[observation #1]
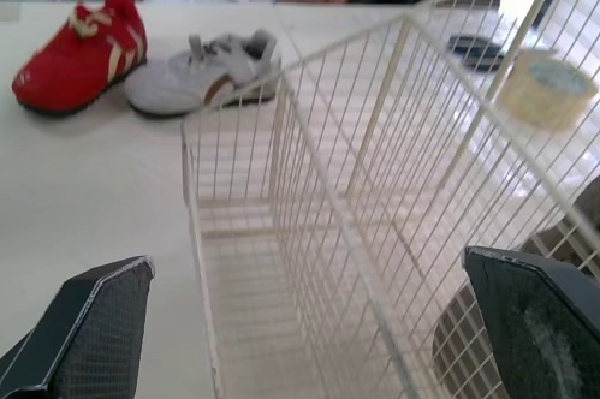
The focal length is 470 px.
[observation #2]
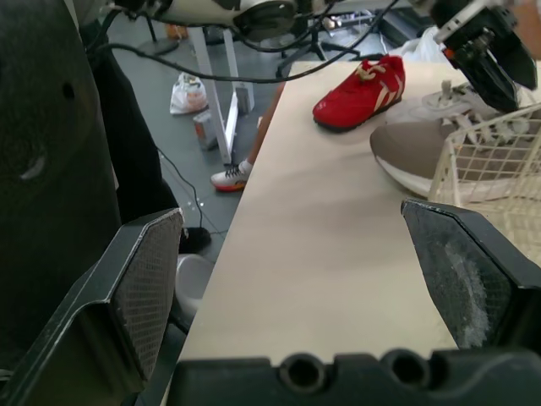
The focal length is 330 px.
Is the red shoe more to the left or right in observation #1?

left

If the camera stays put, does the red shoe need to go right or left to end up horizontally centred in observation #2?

left

